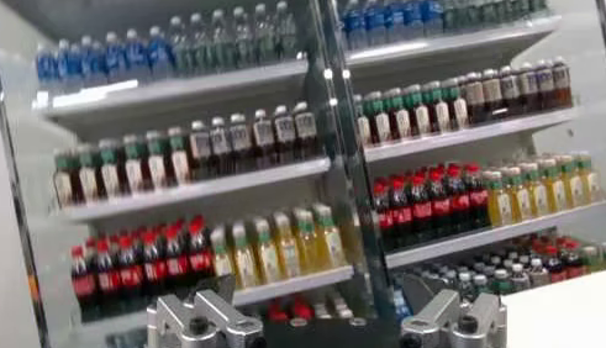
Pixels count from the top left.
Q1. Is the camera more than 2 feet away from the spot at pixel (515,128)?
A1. yes

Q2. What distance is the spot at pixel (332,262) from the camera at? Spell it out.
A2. four feet

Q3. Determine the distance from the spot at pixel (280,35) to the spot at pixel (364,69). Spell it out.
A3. one foot

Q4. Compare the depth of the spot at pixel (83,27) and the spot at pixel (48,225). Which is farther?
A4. the spot at pixel (83,27)

